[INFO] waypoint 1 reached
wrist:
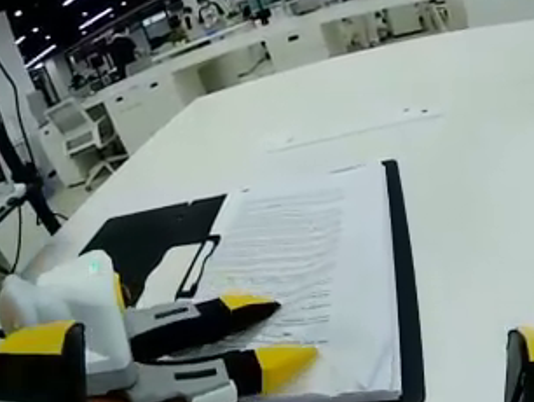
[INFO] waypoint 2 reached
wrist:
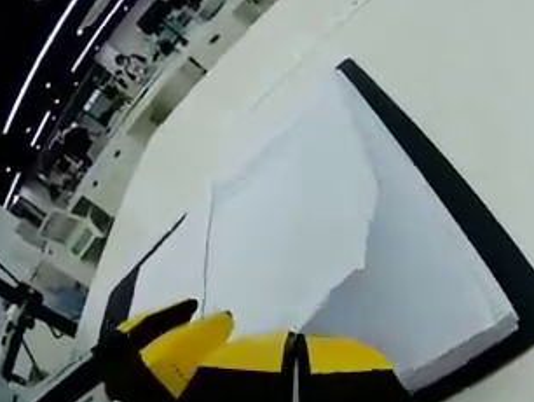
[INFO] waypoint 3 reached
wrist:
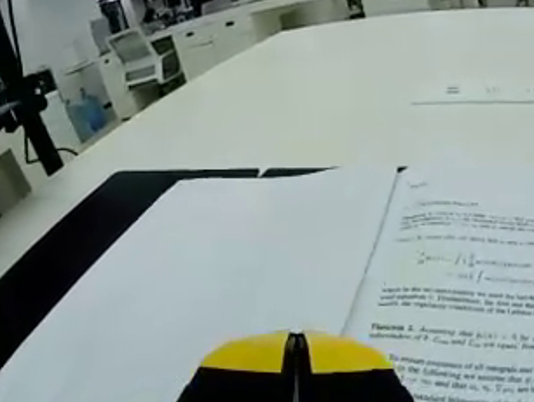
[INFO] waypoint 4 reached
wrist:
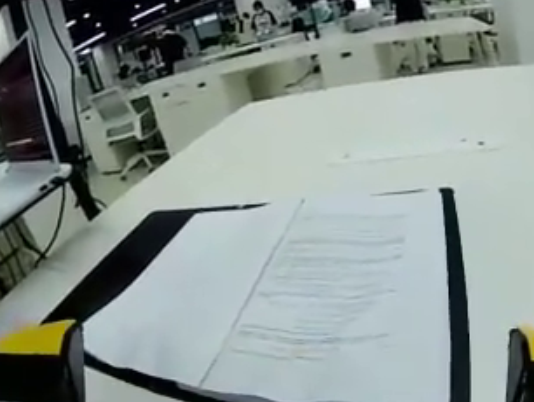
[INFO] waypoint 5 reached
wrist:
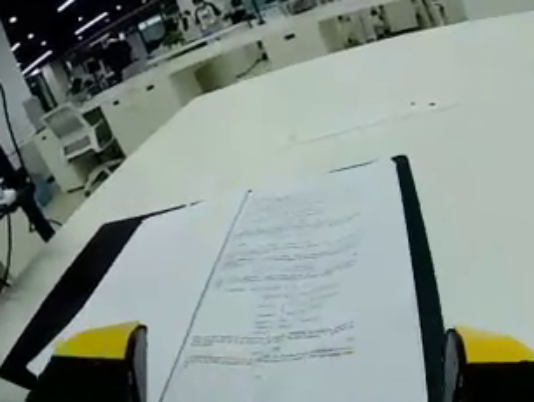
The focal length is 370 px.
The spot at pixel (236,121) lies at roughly 78.2 centimeters from the camera.
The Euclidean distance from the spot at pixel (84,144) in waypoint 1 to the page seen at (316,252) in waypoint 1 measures 325.7 centimeters.
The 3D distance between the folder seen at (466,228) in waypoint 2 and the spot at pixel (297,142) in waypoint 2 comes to 18.7 centimeters.
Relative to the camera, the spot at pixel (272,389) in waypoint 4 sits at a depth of 24.8 centimeters.
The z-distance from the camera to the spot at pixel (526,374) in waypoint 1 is 6.5 centimeters.
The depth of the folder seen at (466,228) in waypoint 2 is 15.3 centimeters.
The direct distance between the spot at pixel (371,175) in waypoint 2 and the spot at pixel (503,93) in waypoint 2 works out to 9.5 centimeters.
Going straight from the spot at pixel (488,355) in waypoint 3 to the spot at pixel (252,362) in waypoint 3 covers 8.1 centimeters.
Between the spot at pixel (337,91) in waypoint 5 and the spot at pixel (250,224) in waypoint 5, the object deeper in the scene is the spot at pixel (337,91) in waypoint 5.
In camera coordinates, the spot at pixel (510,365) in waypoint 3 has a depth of 9.5 centimeters.
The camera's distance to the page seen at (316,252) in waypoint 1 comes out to 34.1 centimeters.
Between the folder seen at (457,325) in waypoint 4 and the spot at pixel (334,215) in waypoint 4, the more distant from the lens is the spot at pixel (334,215) in waypoint 4.
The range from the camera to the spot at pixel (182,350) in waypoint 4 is 31.1 centimeters.
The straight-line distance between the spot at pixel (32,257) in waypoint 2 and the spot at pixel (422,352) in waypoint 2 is 487.2 centimeters.
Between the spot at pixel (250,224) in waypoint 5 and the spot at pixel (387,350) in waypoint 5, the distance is 21.9 centimeters.
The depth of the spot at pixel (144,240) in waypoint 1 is 50.5 centimeters.
